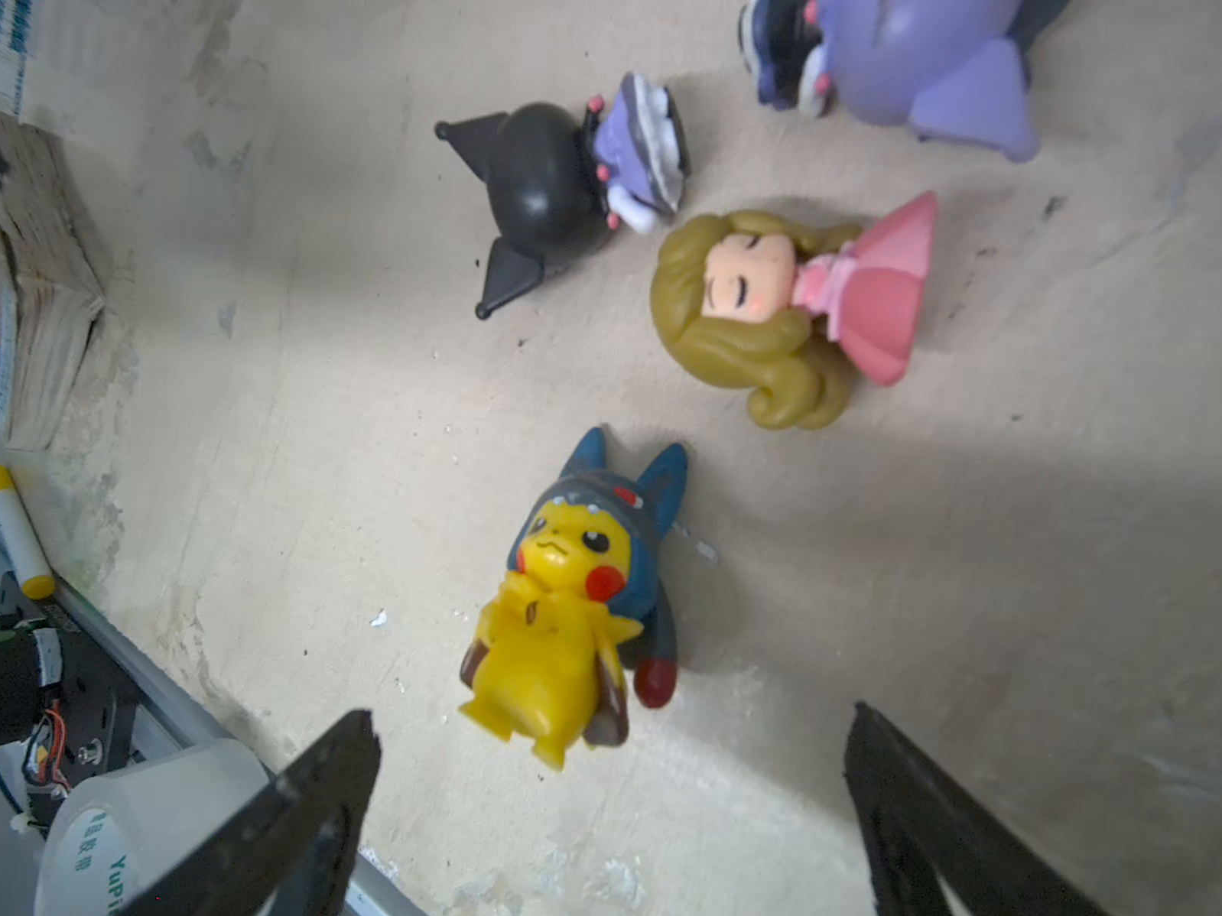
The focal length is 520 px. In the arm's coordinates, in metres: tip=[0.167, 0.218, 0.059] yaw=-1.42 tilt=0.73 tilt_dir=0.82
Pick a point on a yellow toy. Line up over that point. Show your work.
Yellow toy: at (582, 590)
Spot straight below the gripper: (666, 695)
Gap right in the picture ≈ -0.012 m
Gap up in the picture ≈ 0.024 m
Picture right, in the arm's axes = (cos(yaw), sin(yaw)) = (cos(-1.42), sin(-1.42)) = (0.150, -0.989)
Picture up, in the arm's axes = (-sin(yaw), cos(yaw)) = (0.989, 0.150)
Move = gap right · picture right + gap up · picture up = -0.012 · (0.150, -0.989) + 0.024 · (0.989, 0.150) = (0.022, 0.015) m
Goal = tip + move = (0.167, 0.218) + (0.022, 0.015) = (0.189, 0.233) m
Distance to move = √(0.022² + 0.015²) = 0.027 m
Lined up already (within 0.02 m)? 0.027 ≥ 0.02, so no
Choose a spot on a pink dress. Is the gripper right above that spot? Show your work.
Pink dress: at (862, 284)
Spot straight below the gripper: (666, 695)
Gap right in the picture ≈ 0.045 m
Gap up in the picture ≈ 0.076 m
Picture right, in the arm's axes = (cos(yaw), sin(yaw)) = (cos(-1.42), sin(-1.42)) = (0.150, -0.989)
Picture up, in the arm's axes = (-sin(yaw), cos(yaw)) = (0.989, 0.150)
Move = gap right · picture right + gap up · picture up = 0.045 · (0.150, -0.989) + 0.076 · (0.989, 0.150) = (0.082, -0.033) m
Goal = tip + move = (0.167, 0.218) + (0.082, -0.033) = (0.249, 0.185) m
Distance to move = √(0.082² + (-0.033)²) = 0.088 m
Lined up (within 0.02 m)? 0.088 ≥ 0.02, so no
